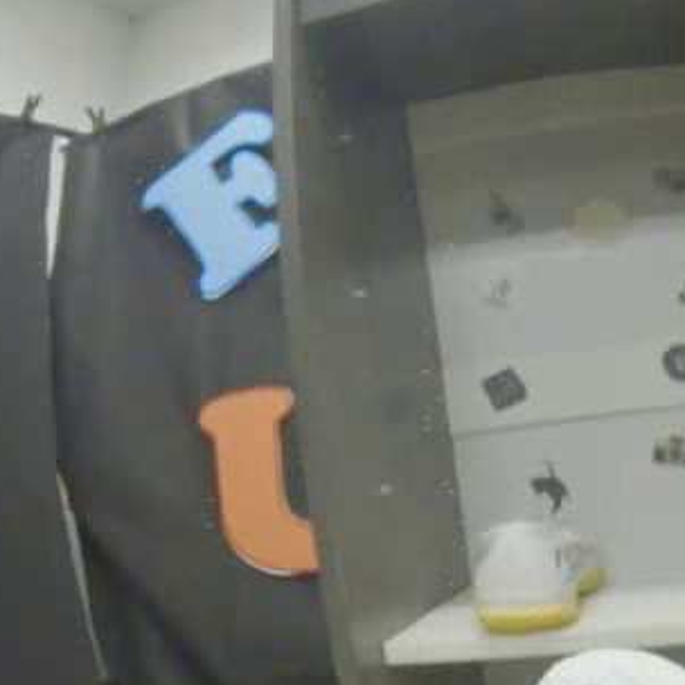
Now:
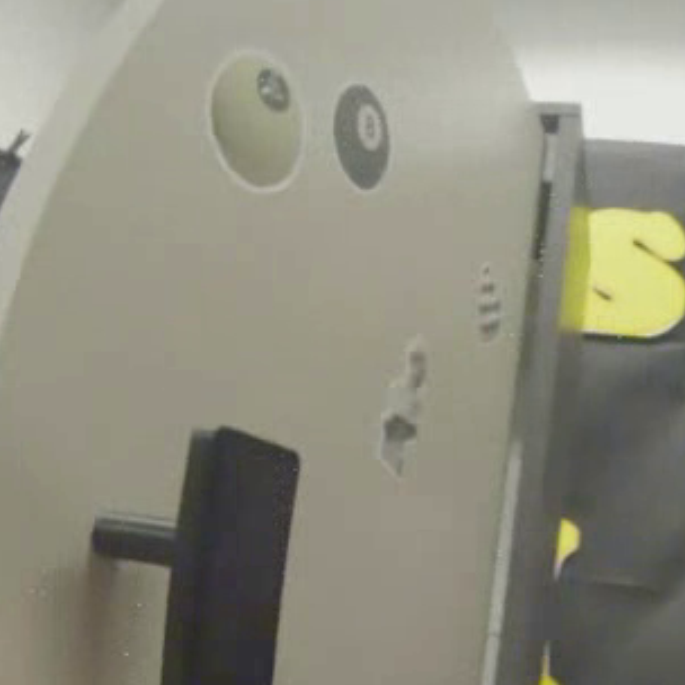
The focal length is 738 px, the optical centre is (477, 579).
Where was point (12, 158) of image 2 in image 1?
[29, 123]
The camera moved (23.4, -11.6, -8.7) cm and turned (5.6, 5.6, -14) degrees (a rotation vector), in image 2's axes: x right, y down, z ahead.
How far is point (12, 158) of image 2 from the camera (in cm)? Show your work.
Match in image 1: (29, 123)
Lens distortion: too large to triangulate
Depth by eye ≈ 100.7 cm
